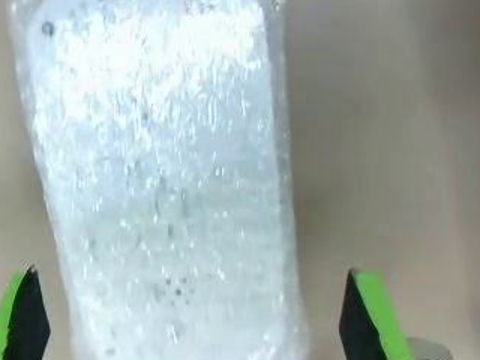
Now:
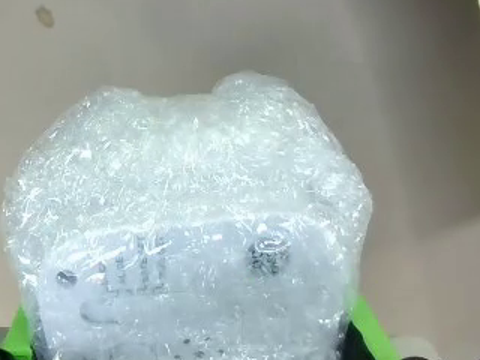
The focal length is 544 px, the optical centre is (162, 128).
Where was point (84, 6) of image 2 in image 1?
[6, 126]
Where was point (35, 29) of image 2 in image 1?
out of view
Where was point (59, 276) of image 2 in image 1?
moved
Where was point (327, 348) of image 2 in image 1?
moved
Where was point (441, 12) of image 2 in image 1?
out of view
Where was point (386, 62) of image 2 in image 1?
[479, 197]
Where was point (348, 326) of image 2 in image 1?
on the gripper
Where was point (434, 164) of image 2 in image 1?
out of view
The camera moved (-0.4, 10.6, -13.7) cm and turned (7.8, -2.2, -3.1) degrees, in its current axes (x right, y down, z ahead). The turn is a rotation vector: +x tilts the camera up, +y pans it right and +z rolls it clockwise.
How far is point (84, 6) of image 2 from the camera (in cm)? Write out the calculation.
Same point in image 1: (6, 126)
Lens distortion: too large to triangulate
Depth by eye ~ 35.3 cm
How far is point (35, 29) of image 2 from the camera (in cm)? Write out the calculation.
Same point in image 1: out of view, so can't triangulate
Depth by eye ~ 36.1 cm
